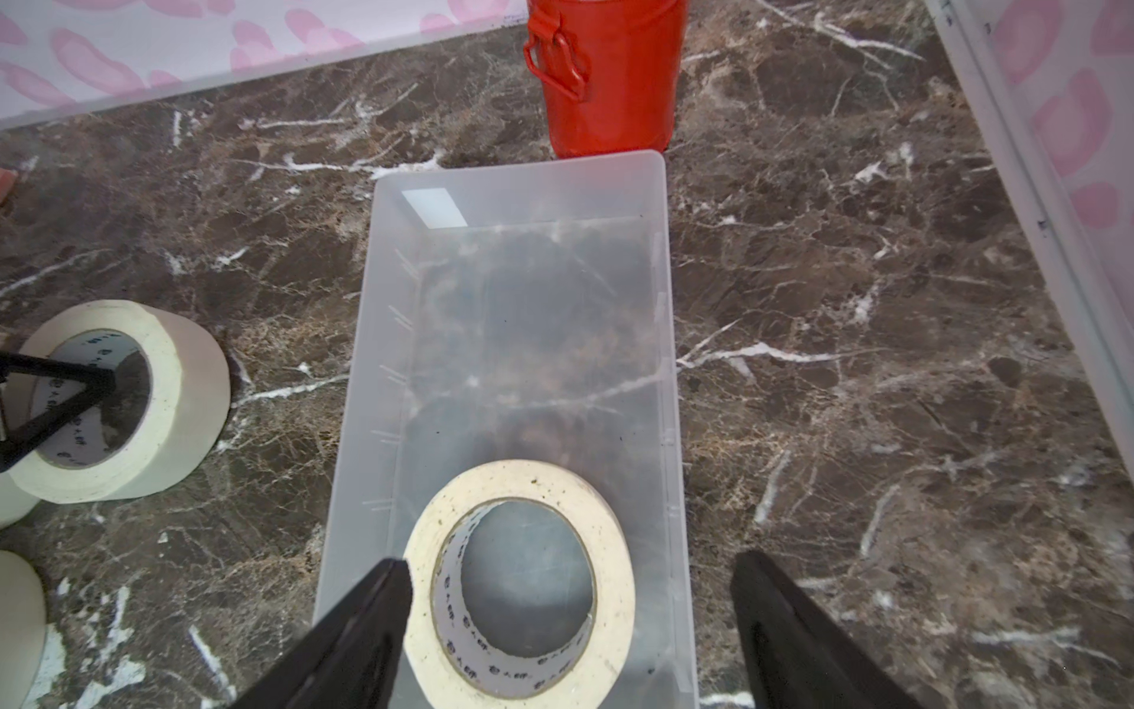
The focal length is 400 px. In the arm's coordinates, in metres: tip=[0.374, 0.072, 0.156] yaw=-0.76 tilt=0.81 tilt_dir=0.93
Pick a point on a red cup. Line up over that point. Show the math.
Red cup: pixel (604, 48)
Going straight down, the gripper lands at: (591, 545)
Error right in the picture ≈ 0.015 m
Error up in the picture ≈ 0.221 m
Picture right, in the arm's axes = (cos(yaw), sin(yaw)) = (cos(-0.76), sin(-0.76)) = (0.725, -0.689)
Picture up, in the arm's axes = (-sin(yaw), cos(yaw)) = (0.689, 0.725)
Move = error right * picture right + error up * picture up = 0.015 * (0.725, -0.689) + 0.221 * (0.689, 0.725) = (0.163, 0.150) m
Goal = tip + move = (0.374, 0.072) + (0.163, 0.150) = (0.537, 0.222) m
Length of the move = sqrt(0.163^2 + 0.150^2) = 0.222 m
Lined up already (within 0.02 m)? 0.222 >= 0.02, so no
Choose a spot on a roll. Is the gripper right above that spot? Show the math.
Roll: pixel (470, 675)
Going straight down, the gripper lands at: (591, 545)
Error right in the picture ≈ -0.057 m
Error up in the picture ≈ -0.052 m
Picture right, in the arm's axes = (cos(yaw), sin(yaw)) = (cos(-0.76), sin(-0.76)) = (0.725, -0.689)
Picture up, in the arm's axes = (-sin(yaw), cos(yaw)) = (0.689, 0.725)
Move = error right * picture right + error up * picture up = -0.057 * (0.725, -0.689) + (-0.052) * (0.689, 0.725) = (-0.077, 0.002) m
Goal = tip + move = (0.374, 0.072) + (-0.077, 0.002) = (0.297, 0.074) m
Length of the move = sqrt((-0.077)^2 + 0.002^2) = 0.077 m
Lined up (within 0.02 m)? 0.077 >= 0.02, so no
